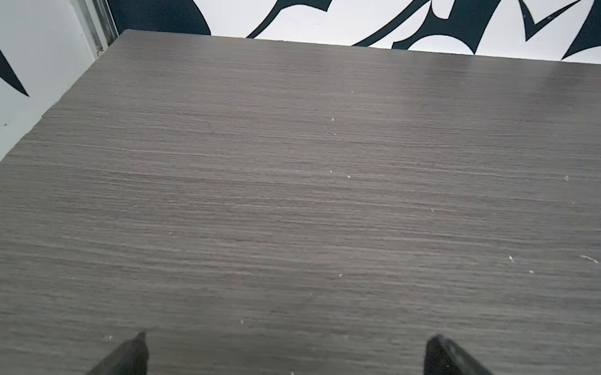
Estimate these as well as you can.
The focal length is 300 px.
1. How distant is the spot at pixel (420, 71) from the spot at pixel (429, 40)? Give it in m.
Approximately 0.088 meters.
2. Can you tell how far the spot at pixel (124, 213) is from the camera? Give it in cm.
Approximately 21.0 centimeters.
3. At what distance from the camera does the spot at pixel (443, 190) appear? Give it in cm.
Approximately 25.6 centimeters.
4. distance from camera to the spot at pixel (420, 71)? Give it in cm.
Approximately 40.1 centimeters.
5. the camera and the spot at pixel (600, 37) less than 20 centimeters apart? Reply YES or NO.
NO.
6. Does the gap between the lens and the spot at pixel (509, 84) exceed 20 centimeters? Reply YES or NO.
YES.
